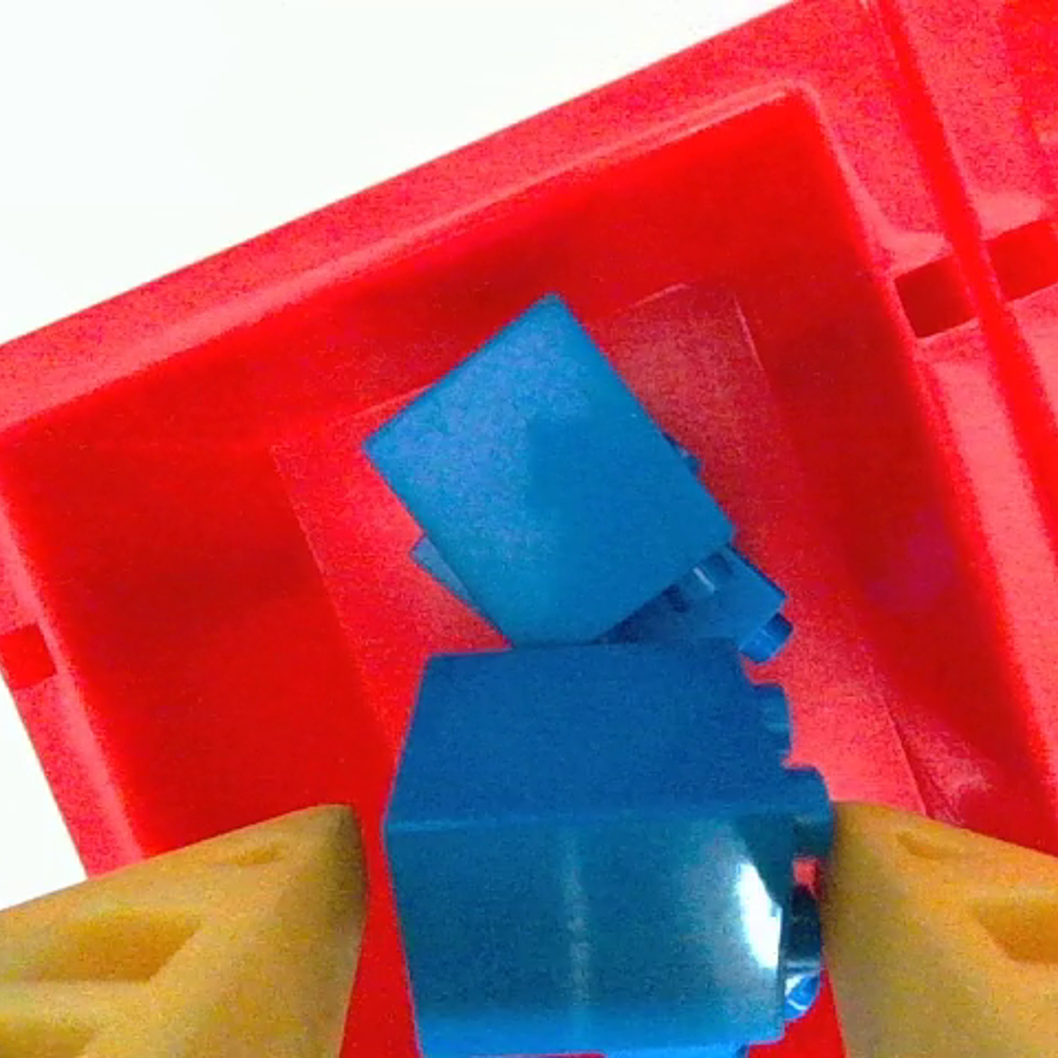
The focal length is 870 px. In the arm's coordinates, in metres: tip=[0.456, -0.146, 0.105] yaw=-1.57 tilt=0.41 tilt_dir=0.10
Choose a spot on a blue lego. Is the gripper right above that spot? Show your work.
Blue lego: at (607, 849)
Where the gripper would land: (588, 850)
Error right in the image ≈ 0.003 m
Error up in the image ≈ 0.006 m
Image right, in the arm's axes = (cos(yaw), sin(yaw)) = (cos(-1.57), sin(-1.57)) = (0.001, -1.000)
Image up, in the arm's axes = (-sin(yaw), cos(yaw)) = (1.000, 0.001)
Move = error right × image right + error up × image up = 0.003 × (0.001, -1.000) + 0.006 × (1.000, 0.001) = (0.006, -0.003) m
Target = tip + move = (0.456, -0.146) + (0.006, -0.003) = (0.462, -0.149) m
Distance to move = √(0.006² + (-0.003)²) = 0.007 m
Lined up (within 0.02 m)? 0.007 < 0.02, so yes
